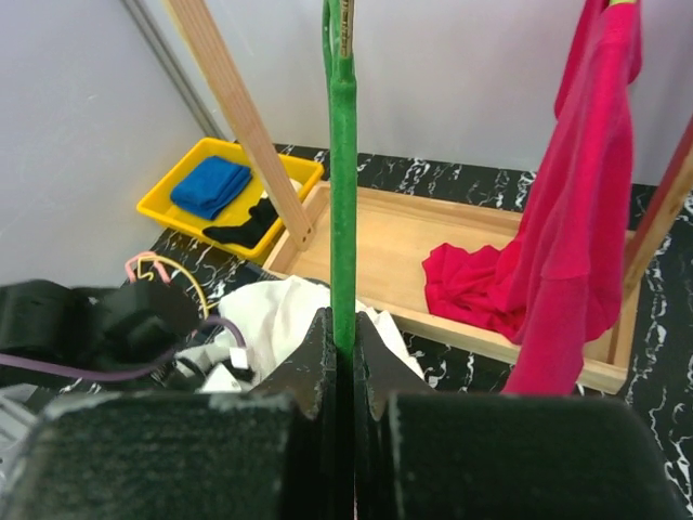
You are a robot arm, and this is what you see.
Query: Which thirds line could the yellow bin located at (157, 206) reach without crossing the centre of the frame: right or left?
Result: Left.
Query: Of right or left, which half of the picture contains the part of the red cloth located at (547, 291)?
Result: Right.
